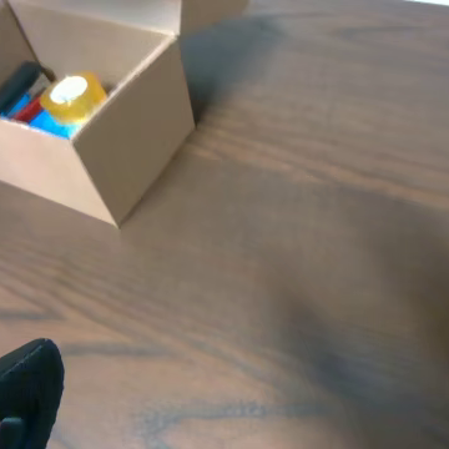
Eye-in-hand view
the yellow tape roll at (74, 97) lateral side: left
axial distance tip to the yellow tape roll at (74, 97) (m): 0.282
